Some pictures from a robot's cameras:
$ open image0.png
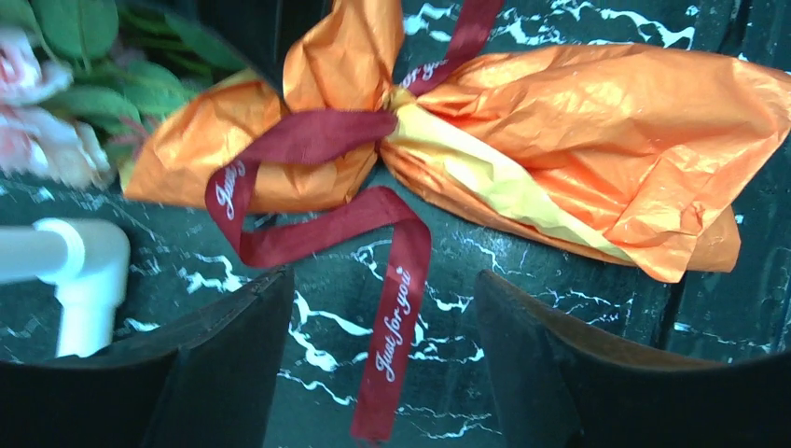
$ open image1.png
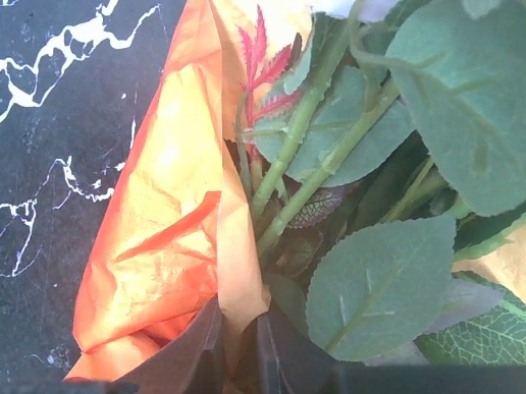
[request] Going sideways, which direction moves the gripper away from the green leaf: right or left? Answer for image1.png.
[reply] Left.
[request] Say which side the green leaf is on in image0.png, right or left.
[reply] Left.
